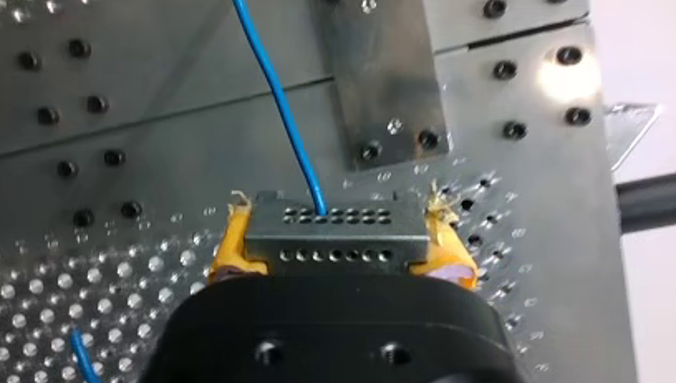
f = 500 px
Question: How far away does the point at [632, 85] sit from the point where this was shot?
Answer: The point at [632, 85] sits about 27.8 cm away.

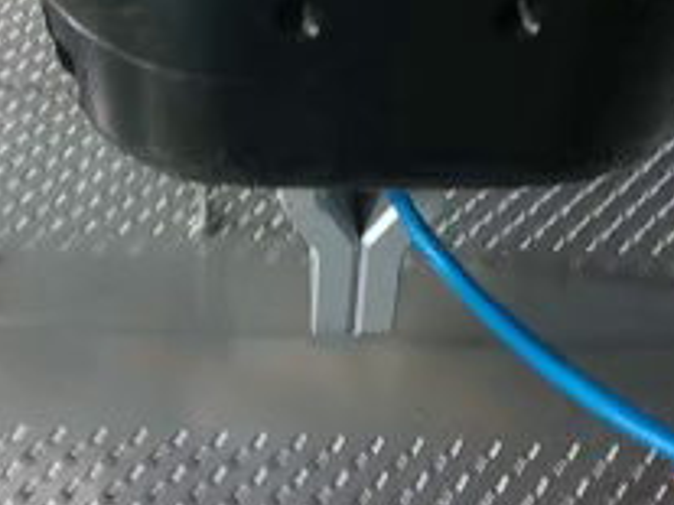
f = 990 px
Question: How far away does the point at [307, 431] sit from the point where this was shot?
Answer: The point at [307, 431] sits about 50.6 cm away.

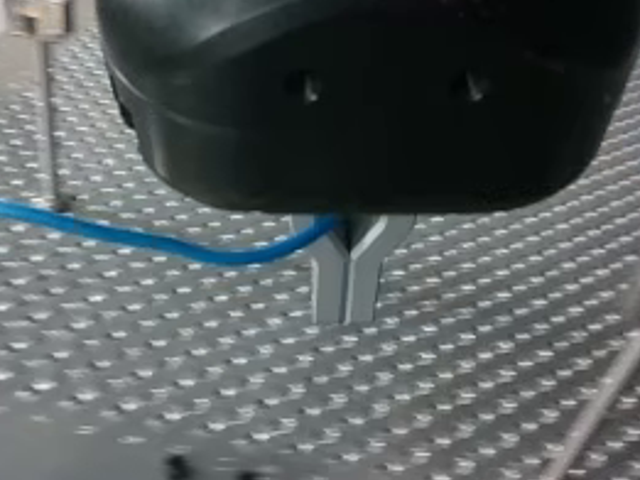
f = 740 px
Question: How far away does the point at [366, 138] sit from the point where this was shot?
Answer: The point at [366, 138] sits about 8.6 cm away.

